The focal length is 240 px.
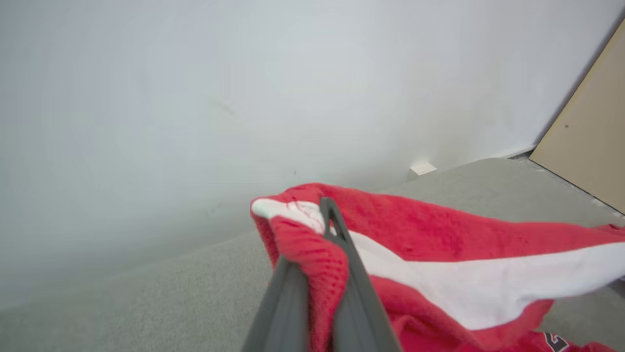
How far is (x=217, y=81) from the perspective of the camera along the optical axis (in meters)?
0.387

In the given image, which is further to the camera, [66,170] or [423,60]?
[423,60]

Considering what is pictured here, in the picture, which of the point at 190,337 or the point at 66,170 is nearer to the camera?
the point at 190,337

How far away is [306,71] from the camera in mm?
448

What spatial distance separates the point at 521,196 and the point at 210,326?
1.713ft

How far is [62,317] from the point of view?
8.33 inches

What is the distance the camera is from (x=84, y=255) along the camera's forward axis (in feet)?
1.502

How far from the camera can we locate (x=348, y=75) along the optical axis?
0.494 metres

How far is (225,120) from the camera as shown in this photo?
0.431m

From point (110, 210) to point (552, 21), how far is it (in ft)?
4.205

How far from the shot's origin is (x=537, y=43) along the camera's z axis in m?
0.728

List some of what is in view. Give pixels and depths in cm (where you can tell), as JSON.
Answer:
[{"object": "pale wall", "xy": [243, 98], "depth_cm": 42.3}, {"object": "tan board", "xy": [590, 136]}]

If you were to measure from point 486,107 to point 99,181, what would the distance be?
106.5cm

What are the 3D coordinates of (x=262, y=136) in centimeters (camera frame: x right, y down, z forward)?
(-10.7, -10.4, 48.8)

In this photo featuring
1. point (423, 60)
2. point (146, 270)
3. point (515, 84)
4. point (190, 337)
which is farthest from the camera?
point (515, 84)

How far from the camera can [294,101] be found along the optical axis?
1.552 feet

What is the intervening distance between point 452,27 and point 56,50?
72.4 centimetres

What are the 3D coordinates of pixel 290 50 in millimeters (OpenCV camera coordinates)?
(-42, -238, 411)
